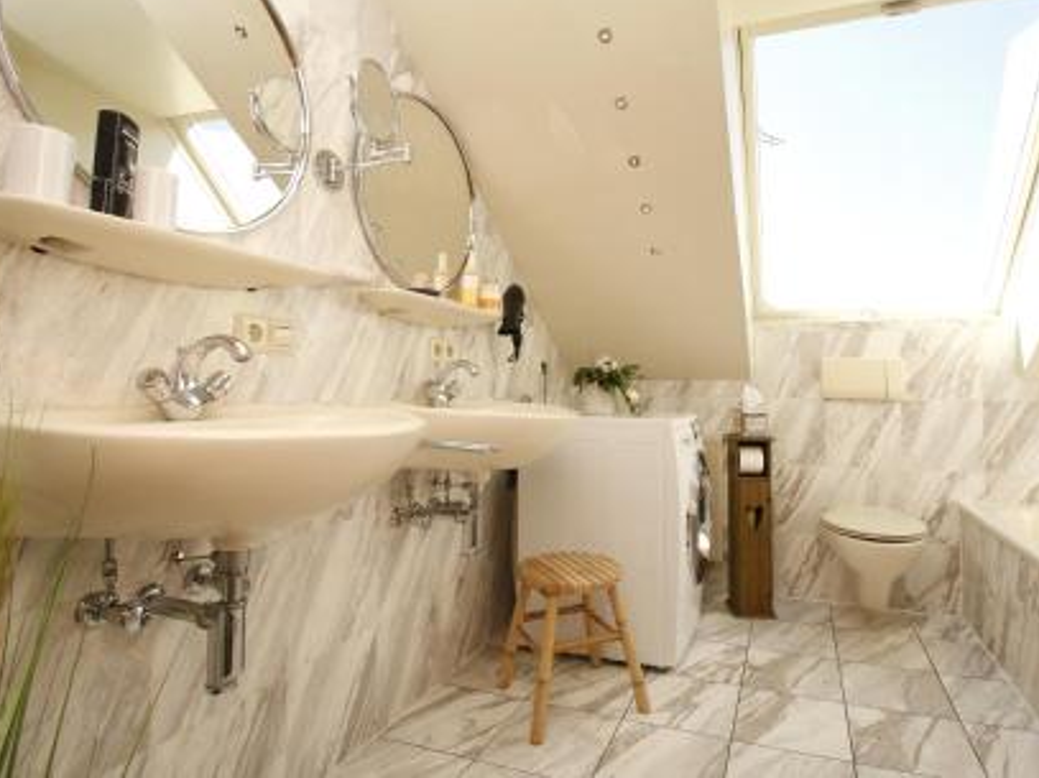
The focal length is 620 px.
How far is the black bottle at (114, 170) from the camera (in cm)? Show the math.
Opposite edges: (119, 110), (109, 214)
Real size ≈ 17.8 cm
Apparent size = √((119 − 109)² + (214 − 110)²) = 104 px
Depth = focal length × real size / apparent size = 620 × 17.8 / 104 = 106.1 cm
